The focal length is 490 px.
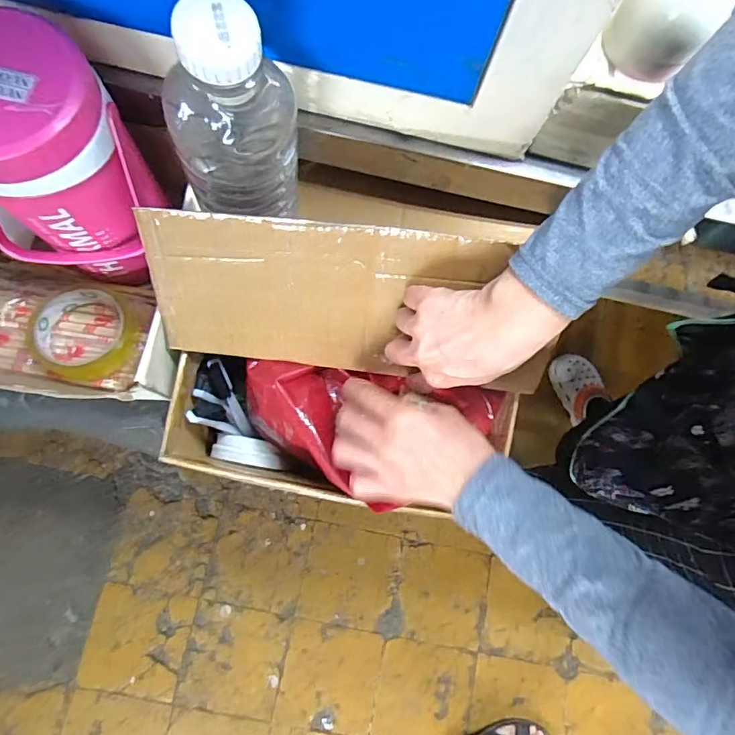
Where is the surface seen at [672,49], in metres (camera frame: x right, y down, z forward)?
(0.206, -0.214, 0.333)

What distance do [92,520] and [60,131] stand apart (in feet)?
3.282

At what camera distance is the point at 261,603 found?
1085mm

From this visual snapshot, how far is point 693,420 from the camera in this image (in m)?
0.497

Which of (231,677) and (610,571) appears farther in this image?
(231,677)

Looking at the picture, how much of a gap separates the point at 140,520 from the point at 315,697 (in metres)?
0.543

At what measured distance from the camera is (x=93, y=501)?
1.101m

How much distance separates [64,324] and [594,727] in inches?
50.91

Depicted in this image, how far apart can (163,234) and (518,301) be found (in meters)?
0.261

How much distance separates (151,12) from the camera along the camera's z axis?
350 millimetres

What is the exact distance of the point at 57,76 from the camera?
0.329 metres

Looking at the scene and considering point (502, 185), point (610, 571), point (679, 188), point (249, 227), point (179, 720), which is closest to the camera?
point (679, 188)

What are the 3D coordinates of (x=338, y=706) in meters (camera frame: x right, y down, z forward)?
(-0.063, 0.728, 1.061)

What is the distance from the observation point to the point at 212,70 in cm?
27.9

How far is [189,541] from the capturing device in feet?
3.635

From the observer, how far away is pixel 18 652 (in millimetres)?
1027

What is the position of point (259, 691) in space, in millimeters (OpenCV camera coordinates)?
(-232, 695, 1058)

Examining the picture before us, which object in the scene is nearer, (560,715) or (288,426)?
(288,426)

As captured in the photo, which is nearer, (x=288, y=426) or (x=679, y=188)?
(x=679, y=188)

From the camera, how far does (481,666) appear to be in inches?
43.34

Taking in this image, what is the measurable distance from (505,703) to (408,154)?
1.164 m

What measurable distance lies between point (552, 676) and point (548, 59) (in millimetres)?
1216

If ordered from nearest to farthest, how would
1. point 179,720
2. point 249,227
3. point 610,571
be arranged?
1. point 610,571
2. point 249,227
3. point 179,720
